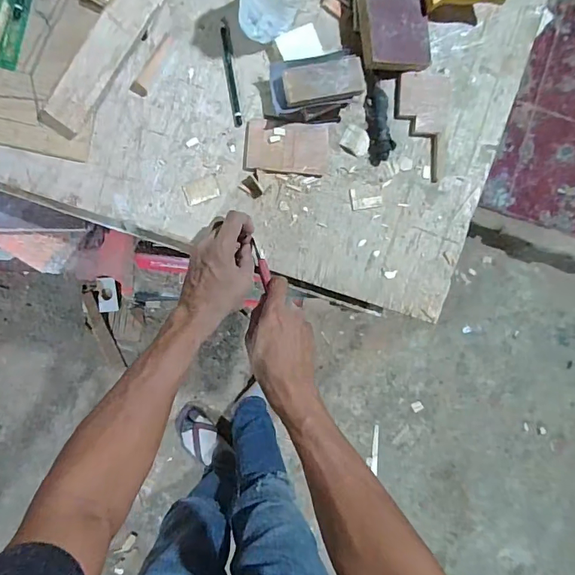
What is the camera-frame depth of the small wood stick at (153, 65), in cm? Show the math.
Edges: (171, 37), (135, 95)
True size parallel to the image plane ≈ 8.2 cm
Size in the image = sqrt((171 - 135)^2 + (95 - 37)^2) = 68 px
Focal length ≈ 430 px
Depth = focal length * true size / size in the image = 430 * 8.2 / 68 = 51.9 cm
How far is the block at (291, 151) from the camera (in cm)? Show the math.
Edges: (244, 144), (329, 152)
True size parallel to the image plane ≈ 10.8 cm
Size in the image = sqrt((329 - 244)^2 + (152 - 144)^2) = 85 px
Depth = focal length * true size / size in the image = 430 * 10.8 / 85 = 54.6 cm
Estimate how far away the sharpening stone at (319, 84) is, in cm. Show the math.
Edges: (284, 89), (363, 74)
True size parallel to the image plane ≈ 9.7 cm
Size in the image = sqrt((363 - 284)^2 + (89 - 74)^2) = 80 px
Depth = focal length * true size / size in the image = 430 * 9.7 / 80 = 52.1 cm
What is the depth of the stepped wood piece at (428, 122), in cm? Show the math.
Edges: (441, 74), (432, 183)
True size parallel to the image plane ≈ 14.2 cm
Size in the image = sqrt((441 - 432)^2 + (183 - 74)^2) = 109 px
Depth = focal length * true size / size in the image = 430 * 14.2 / 109 = 56.0 cm
